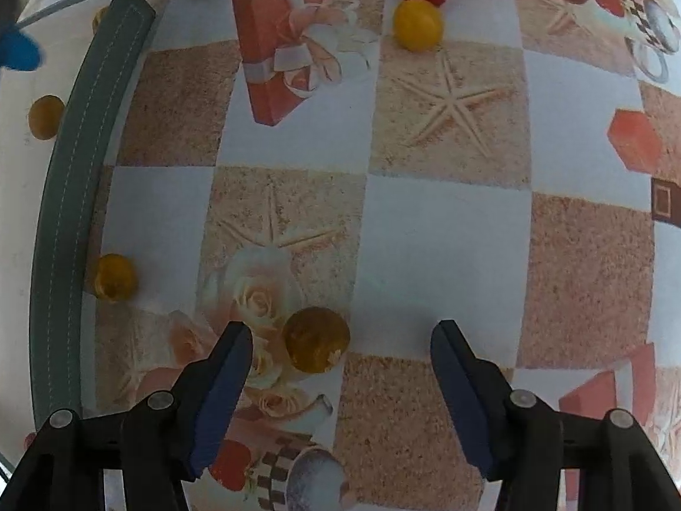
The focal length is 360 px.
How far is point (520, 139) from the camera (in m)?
0.126
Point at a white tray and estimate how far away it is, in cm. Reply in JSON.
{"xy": [66, 164], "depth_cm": 13.1}
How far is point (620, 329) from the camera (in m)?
0.110
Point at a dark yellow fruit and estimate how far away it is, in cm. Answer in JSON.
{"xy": [316, 339], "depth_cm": 11.3}
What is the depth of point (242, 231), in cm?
14.0
